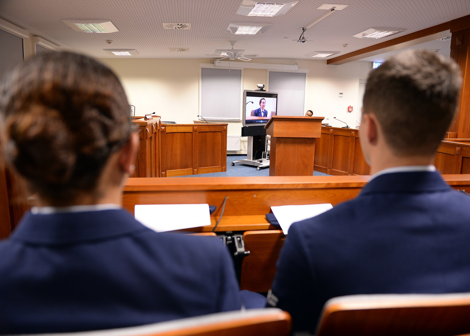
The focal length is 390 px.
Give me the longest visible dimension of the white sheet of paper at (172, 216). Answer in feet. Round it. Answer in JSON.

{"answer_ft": 1}

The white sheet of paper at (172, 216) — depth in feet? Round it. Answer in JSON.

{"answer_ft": 5}

